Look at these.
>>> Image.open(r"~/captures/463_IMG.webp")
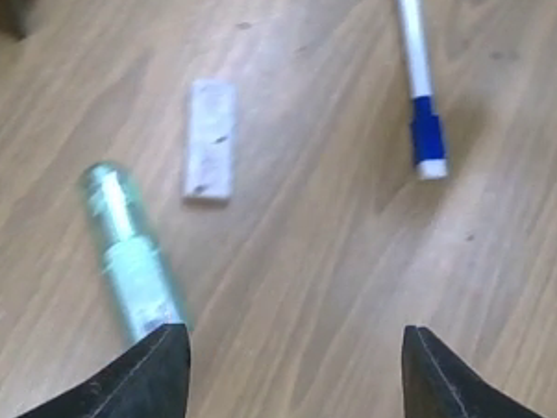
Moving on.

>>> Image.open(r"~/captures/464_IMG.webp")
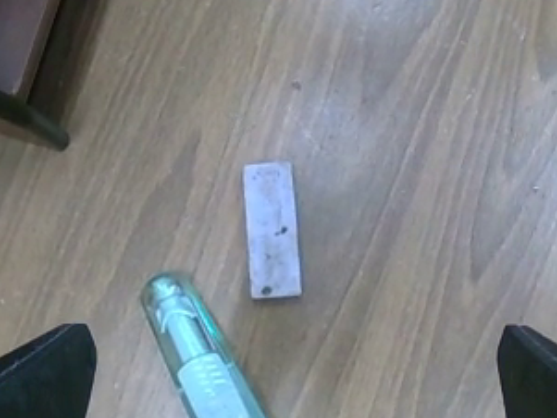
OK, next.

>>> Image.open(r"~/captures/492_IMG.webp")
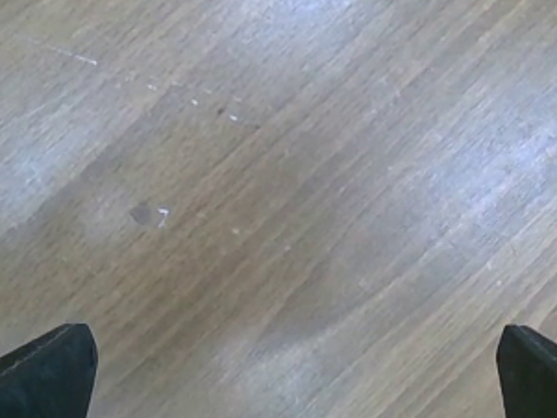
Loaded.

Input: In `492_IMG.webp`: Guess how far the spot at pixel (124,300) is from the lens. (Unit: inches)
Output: 9.0 inches
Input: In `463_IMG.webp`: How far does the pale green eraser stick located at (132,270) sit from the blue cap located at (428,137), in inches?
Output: 6.0 inches
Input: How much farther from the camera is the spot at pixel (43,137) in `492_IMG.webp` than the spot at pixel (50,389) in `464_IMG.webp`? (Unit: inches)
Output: 3.6 inches
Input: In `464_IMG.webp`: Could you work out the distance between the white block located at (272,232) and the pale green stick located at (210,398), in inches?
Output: 2.8 inches
